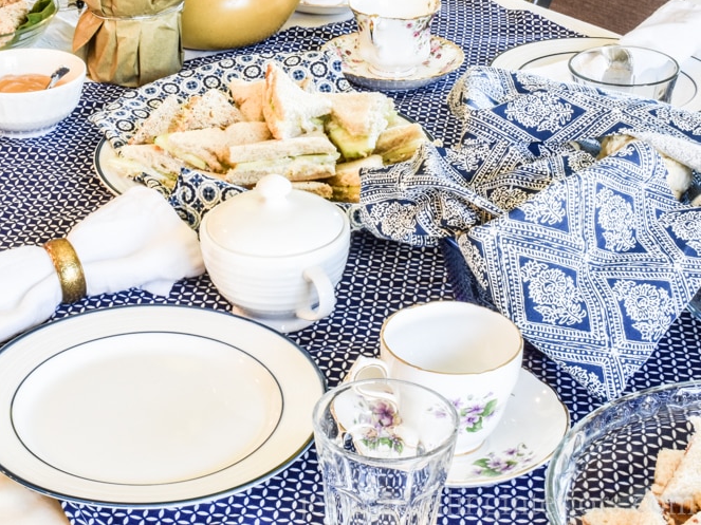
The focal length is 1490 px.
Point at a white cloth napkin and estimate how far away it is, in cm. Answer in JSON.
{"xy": [34, 279], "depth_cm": 102.7}
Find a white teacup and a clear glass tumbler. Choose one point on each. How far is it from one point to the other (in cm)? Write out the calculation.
White teacup: pixel (452, 360), depth ≈ 90.3 cm
Clear glass tumbler: pixel (384, 452), depth ≈ 84.6 cm
Difference in the image plane ≈ 6.6 cm
Depth difference = 90.3 − 84.6 = 5.7 cm
Straight-line distance = √(difference in the image plane² + depth difference²) = √(6.6² + 5.7²) = 8.7 cm
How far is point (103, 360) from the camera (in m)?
0.97
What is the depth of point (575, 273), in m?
0.96
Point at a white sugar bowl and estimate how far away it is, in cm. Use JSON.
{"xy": [276, 254], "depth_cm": 98.1}
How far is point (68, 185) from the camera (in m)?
1.21
